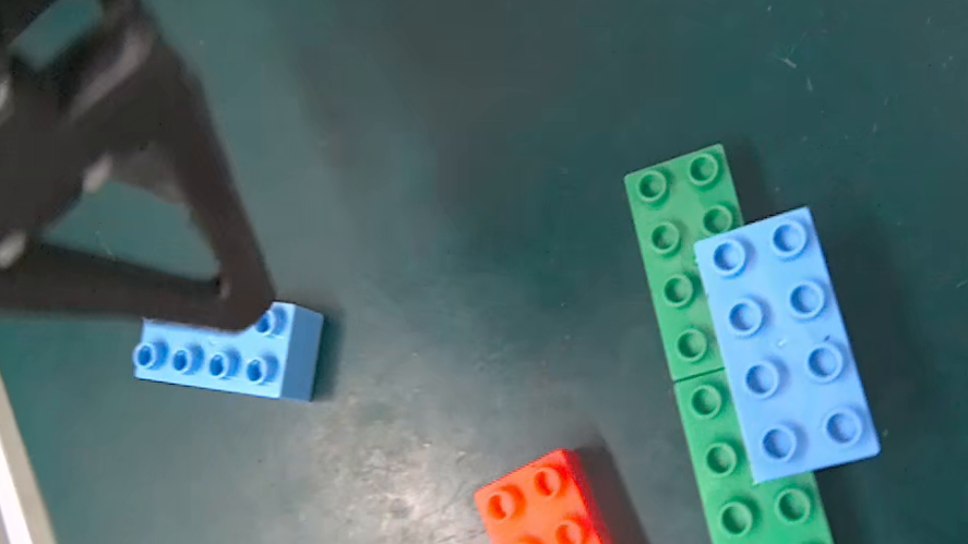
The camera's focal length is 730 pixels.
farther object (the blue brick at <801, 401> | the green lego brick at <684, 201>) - the green lego brick
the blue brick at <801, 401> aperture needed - 3.2 centimetres
